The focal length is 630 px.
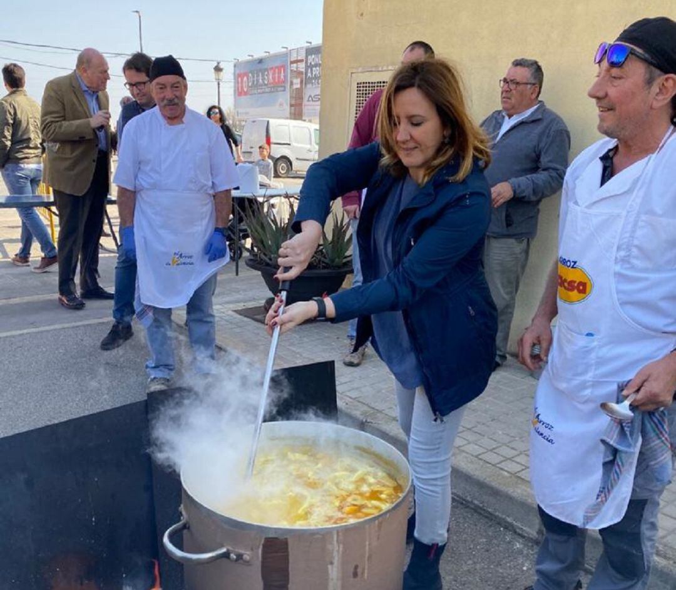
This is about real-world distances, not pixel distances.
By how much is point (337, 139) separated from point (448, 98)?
14.7 feet

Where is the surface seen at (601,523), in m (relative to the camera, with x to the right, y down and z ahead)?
(0.76, 0.66, 1.82)

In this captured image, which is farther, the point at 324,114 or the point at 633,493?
the point at 324,114

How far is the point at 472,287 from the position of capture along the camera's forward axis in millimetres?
2121

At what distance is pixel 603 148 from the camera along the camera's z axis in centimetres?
192

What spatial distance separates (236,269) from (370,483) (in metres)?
5.65

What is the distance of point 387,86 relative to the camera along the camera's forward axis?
81.7 inches

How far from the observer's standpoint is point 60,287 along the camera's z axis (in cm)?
604

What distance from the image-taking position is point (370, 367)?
455 cm

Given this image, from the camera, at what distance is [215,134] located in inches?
159

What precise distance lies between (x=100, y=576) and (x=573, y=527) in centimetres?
160

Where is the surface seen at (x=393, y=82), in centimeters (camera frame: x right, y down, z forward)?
(18, -69, 202)

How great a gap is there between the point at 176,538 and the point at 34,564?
0.47 m

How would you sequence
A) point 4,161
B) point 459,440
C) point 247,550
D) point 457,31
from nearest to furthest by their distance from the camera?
point 247,550 < point 459,440 < point 457,31 < point 4,161

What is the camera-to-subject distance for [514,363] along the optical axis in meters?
4.64

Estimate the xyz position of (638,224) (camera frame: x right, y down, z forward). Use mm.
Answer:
(812, -190, 1690)

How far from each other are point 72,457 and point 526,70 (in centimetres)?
342

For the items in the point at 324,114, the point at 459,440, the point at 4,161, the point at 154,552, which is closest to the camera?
the point at 154,552

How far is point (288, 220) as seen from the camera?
574 cm

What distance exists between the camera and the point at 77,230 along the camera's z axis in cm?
583

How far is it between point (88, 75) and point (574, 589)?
17.7 ft

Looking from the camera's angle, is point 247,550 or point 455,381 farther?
point 455,381

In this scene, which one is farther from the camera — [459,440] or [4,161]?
[4,161]
